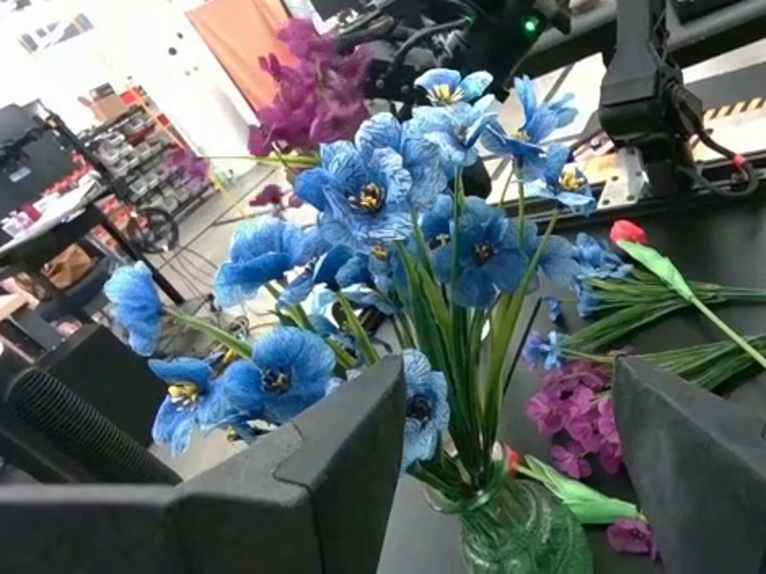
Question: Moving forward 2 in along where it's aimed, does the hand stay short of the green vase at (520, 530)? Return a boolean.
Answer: true

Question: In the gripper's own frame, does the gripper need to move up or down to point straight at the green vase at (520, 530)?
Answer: down

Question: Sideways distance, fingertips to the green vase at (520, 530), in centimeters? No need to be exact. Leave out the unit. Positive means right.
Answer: +2

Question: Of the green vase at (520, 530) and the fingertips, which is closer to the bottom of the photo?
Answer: the green vase at (520, 530)

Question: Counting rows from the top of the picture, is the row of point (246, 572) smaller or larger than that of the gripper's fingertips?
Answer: larger

